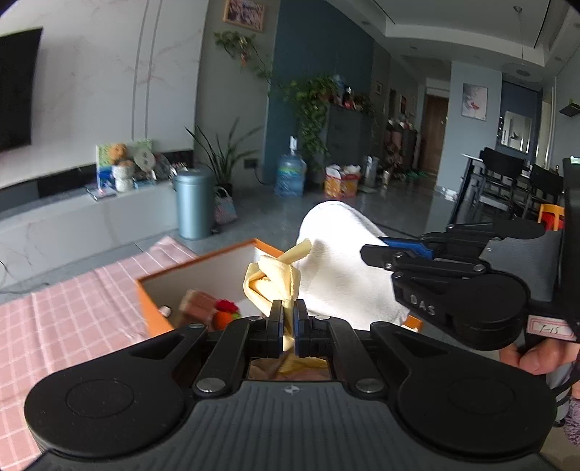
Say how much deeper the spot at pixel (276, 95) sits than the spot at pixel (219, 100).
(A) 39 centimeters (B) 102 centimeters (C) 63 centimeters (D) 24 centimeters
(A)
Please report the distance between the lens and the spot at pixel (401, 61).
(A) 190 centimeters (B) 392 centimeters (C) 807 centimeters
(B)
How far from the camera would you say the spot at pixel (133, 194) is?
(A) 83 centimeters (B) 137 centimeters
(B)
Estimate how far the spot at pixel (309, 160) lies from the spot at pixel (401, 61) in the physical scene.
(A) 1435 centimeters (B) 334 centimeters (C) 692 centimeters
(B)
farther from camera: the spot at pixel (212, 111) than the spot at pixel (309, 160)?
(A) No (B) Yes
(A)
